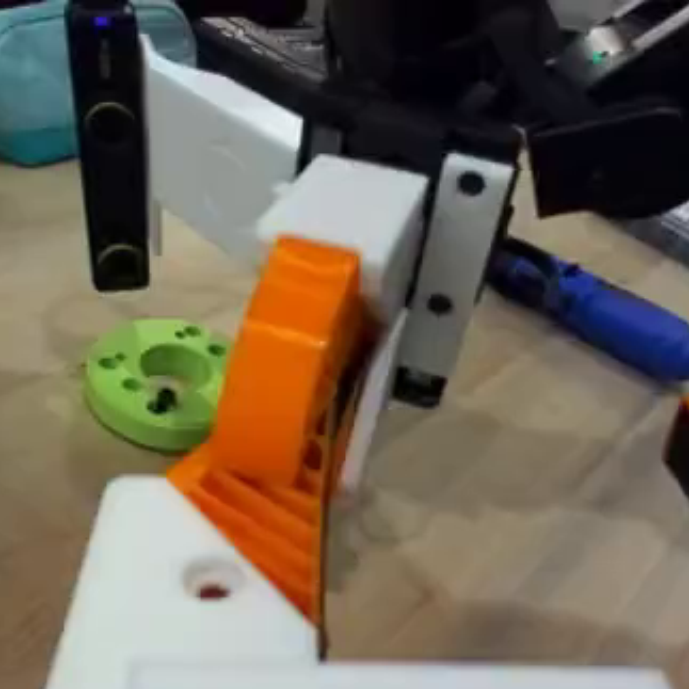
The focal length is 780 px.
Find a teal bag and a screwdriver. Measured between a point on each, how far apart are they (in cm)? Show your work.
Teal bag: pixel (9, 103), depth ≈ 53.4 cm
Screwdriver: pixel (630, 329), depth ≈ 55.7 cm
Offset in the image plane ≈ 46.2 cm
Depth offset = 55.7 - 53.4 = 2.3 cm
Total distance = sqrt(offset in the image plane^2 + depth offset^2) = sqrt(46.2^2 + 2.3^2) = 46.3 cm
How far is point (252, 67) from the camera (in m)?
0.723
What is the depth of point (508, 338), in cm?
56.3
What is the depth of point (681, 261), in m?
0.776
